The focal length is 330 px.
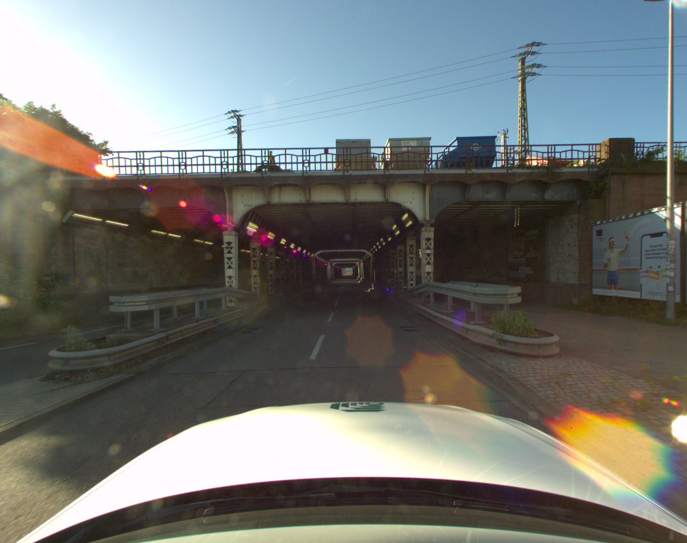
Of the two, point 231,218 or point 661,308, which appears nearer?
point 661,308

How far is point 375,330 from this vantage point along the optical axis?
999cm

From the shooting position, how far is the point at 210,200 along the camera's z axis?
523 inches

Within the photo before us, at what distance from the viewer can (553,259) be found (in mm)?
14614

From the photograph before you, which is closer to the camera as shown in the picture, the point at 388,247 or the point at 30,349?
the point at 30,349

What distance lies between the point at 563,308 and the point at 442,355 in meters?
9.50

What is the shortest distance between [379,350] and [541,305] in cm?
1076

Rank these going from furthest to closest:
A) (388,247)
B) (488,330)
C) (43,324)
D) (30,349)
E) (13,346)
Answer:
1. (388,247)
2. (43,324)
3. (13,346)
4. (30,349)
5. (488,330)

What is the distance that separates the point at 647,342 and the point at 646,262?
15.9 ft

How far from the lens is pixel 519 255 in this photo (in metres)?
17.2

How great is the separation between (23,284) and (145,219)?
560cm

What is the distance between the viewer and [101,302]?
14406mm

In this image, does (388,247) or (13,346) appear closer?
(13,346)

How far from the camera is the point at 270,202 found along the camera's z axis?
43.3ft

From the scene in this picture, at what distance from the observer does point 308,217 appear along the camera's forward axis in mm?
16560

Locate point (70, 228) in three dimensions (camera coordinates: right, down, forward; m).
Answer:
(-10.53, -1.64, 13.05)

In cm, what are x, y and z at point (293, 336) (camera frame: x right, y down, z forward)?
(-142, 181, 936)

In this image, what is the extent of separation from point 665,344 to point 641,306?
15.4 ft

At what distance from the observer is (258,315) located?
14225mm

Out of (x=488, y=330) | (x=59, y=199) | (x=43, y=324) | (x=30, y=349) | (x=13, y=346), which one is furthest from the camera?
(x=59, y=199)

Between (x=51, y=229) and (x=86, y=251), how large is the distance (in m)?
1.47

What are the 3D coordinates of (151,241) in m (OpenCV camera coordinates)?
(-10.48, -1.62, 18.29)

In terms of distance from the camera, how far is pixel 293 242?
83.2ft
